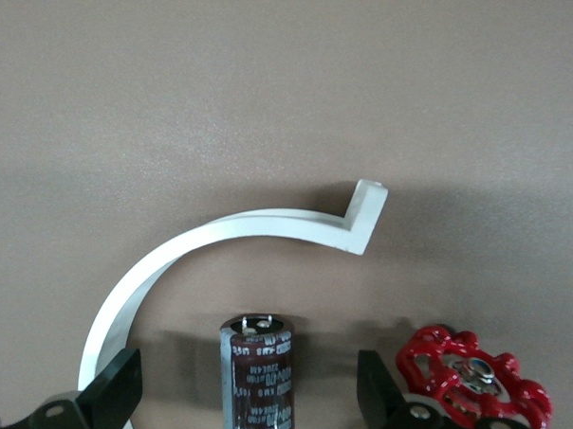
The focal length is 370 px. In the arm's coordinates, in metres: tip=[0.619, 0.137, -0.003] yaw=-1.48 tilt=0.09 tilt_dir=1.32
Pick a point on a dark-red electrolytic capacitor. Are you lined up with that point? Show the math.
Dark-red electrolytic capacitor: at (257, 379)
Where the gripper would land: (249, 370)
Offset right in the picture ≈ 0.007 m
Offset up in the picture ≈ 0.008 m (as if seen from straight overhead; perspective puts the point's pixel below the landing spot)
Picture right, in the arm's axes = (cos(yaw), sin(yaw)) = (cos(-1.48), sin(-1.48)) = (0.091, -0.996)
Picture up, in the arm's axes = (-sin(yaw), cos(yaw)) = (0.996, 0.091)
Move = offset right × picture right + offset up × picture up = 0.007 × (0.091, -0.996) + 0.008 × (0.996, 0.091) = (0.009, -0.006) m
Target = tip + move = (0.619, 0.137) + (0.009, -0.006) = (0.628, 0.131) m
Length of the move = √(0.009² + (-0.006)²) = 0.011 m
Lined up (within 0.02 m)? 0.011 < 0.02, so yes
